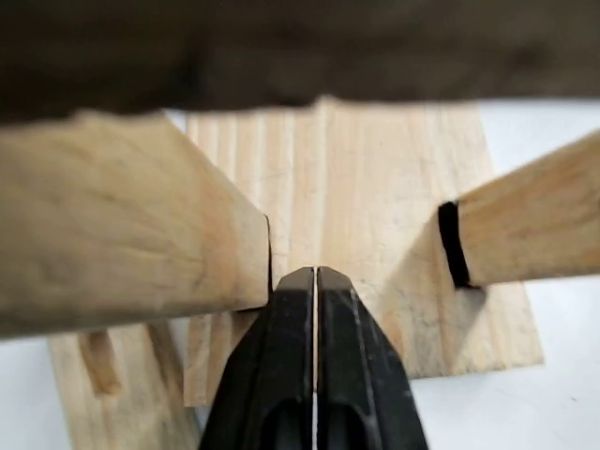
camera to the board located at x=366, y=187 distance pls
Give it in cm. 13 cm
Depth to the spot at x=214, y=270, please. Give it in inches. 3 in
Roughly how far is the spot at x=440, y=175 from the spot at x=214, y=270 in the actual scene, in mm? 110 mm
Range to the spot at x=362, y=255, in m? 0.12 m
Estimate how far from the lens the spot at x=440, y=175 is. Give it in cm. 13 cm
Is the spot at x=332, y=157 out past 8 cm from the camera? yes
